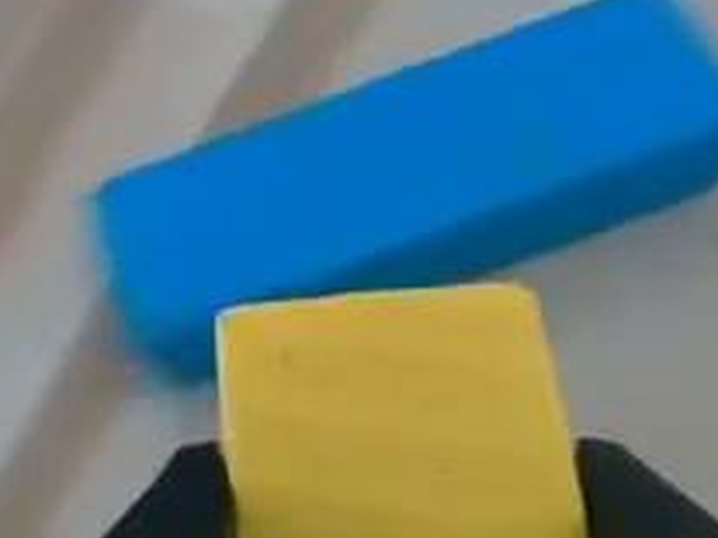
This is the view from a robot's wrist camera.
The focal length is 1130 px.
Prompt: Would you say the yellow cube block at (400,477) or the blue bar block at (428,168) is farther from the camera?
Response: the blue bar block

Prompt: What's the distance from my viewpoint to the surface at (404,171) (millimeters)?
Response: 131 millimeters

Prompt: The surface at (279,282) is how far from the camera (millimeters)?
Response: 125 millimeters

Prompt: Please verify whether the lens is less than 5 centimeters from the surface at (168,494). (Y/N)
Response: N

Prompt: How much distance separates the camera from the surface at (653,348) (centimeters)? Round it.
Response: 13 centimeters

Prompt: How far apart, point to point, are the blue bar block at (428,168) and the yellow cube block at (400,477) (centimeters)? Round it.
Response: 5 centimeters

